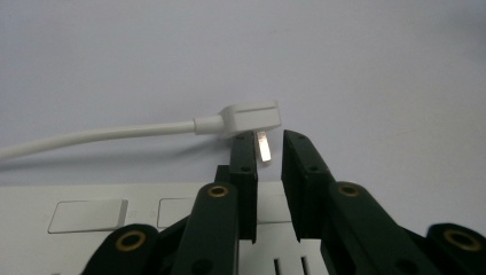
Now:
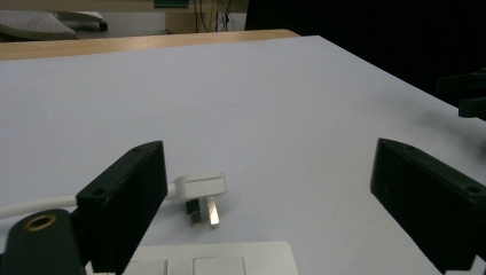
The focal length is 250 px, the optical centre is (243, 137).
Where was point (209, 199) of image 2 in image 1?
[259, 134]
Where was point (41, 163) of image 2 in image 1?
[78, 96]
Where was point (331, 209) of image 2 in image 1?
[399, 147]
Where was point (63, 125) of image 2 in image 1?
[94, 56]
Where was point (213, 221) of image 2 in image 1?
[265, 158]
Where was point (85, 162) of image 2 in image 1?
[121, 94]
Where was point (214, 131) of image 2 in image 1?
[258, 59]
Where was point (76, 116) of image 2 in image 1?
[106, 45]
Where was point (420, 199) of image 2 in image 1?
on the gripper
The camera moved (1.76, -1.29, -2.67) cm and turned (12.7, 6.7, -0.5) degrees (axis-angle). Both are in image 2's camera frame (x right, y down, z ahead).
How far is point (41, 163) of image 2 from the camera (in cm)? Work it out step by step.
Match in image 1: (78, 96)
Lens distortion: small
Corrected for the turn = (78, 96) rotated by (-12.7, -6.7, 0.5) degrees = (35, 149)
Shift in y = 149 - 163 = -14 px
Pixels from centre = 149 - 137 = 12 px
Depth = (focal length * move down - pixels from centre * move ahead) / shift = (250 * (-1.29) - 12 * (-2.67)) / (-14) = (-322.5 - (-32.04)) / (-14) = -290.46 / (-14) = 20.7 cm
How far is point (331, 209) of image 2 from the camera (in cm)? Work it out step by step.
Match in image 1: (399, 147)
Lens distortion: small
Corrected for the turn = (399, 147) rotated by (-12.7, -6.7, 0.5) degrees = (365, 203)
Shift in x = 365 - 331 = 34 px
Pixels from centre = 365 - 243 = 122 px
Depth = (focal length * move right - pixels from centre * move ahead) / shift = (250 * 1.76 - 122 * (-2.67)) / 34 = (440 - (-325.74)) / 34 = 765.74 / 34 = 22.5 cm
